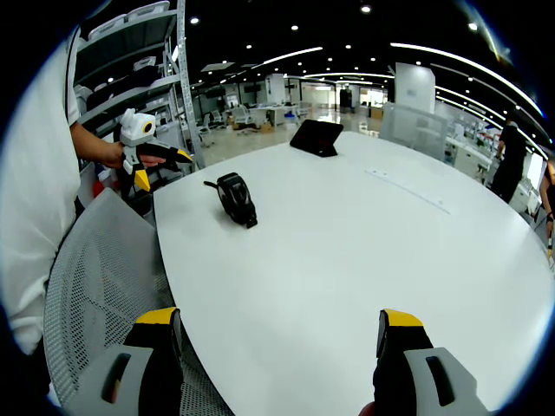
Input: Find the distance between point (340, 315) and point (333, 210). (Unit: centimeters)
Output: 21.6 cm.
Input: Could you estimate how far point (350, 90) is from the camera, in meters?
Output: 4.373 m.
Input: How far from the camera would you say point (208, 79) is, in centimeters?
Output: 410.9 cm.
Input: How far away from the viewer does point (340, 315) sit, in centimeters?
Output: 19.5 cm.
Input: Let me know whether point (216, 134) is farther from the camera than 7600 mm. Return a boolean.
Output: False
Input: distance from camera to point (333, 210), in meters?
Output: 0.359 m.
